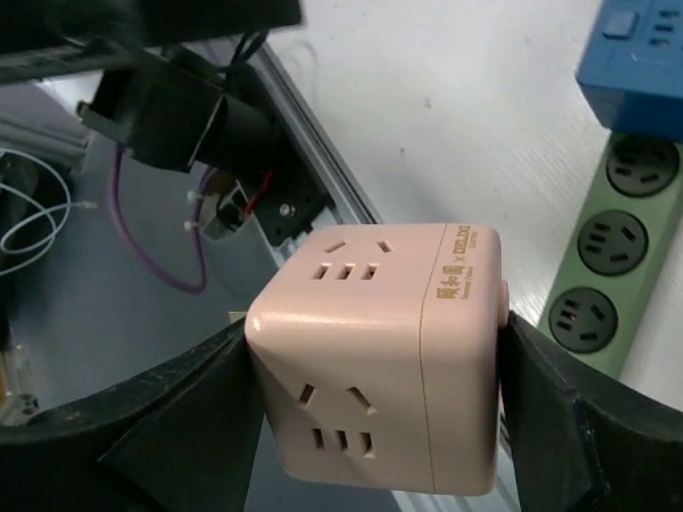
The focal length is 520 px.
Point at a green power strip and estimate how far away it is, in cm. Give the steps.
Position in the image: (659, 211)
Edges: (575, 230), (662, 263)
Size in pixels = √((662 − 575)² + (263 − 230)²) = 93 px
Real size ≈ 4.9 cm
Distance from the camera = focal length × real size / size in pixels = 520 × 4.9 / 93 = 27.4 cm
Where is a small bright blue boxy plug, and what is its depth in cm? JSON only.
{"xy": [671, 39], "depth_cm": 22.4}
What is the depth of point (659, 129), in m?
0.263
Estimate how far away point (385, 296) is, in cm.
11.6
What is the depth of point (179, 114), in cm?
37.0
